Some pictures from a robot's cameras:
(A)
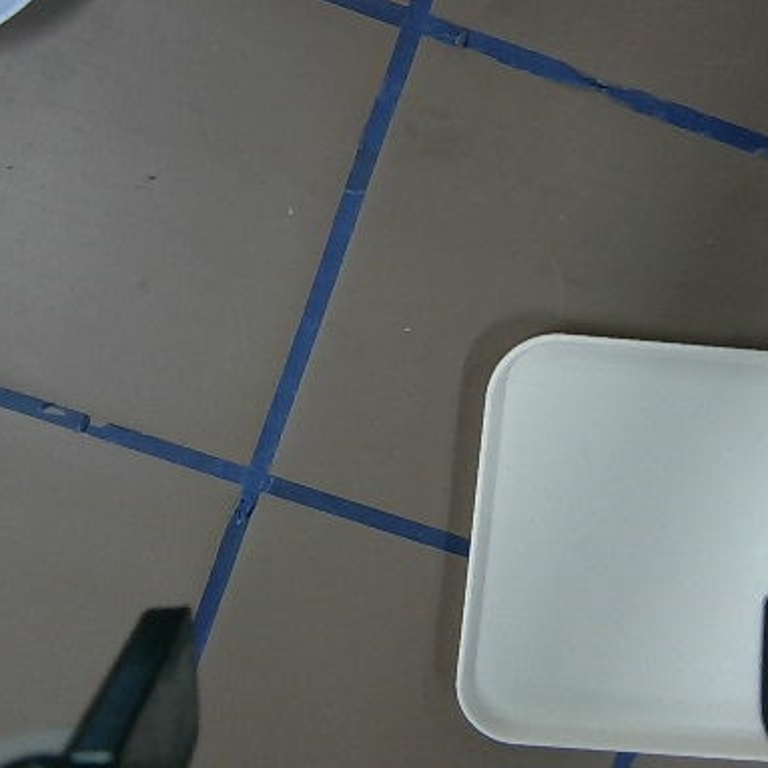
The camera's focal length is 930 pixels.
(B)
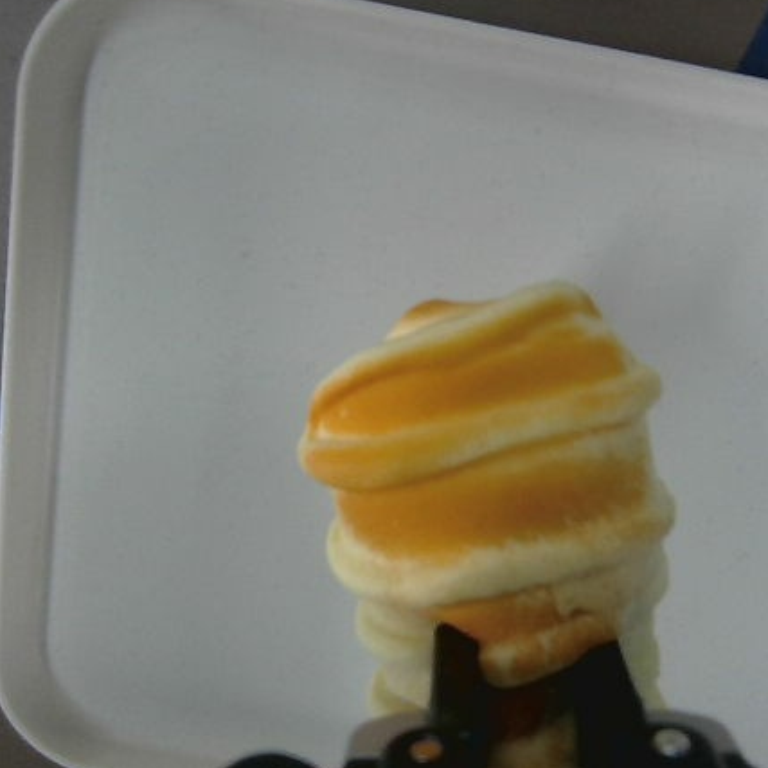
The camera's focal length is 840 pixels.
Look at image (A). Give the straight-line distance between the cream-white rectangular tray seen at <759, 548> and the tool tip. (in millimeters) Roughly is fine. About 363 mm straight-line.
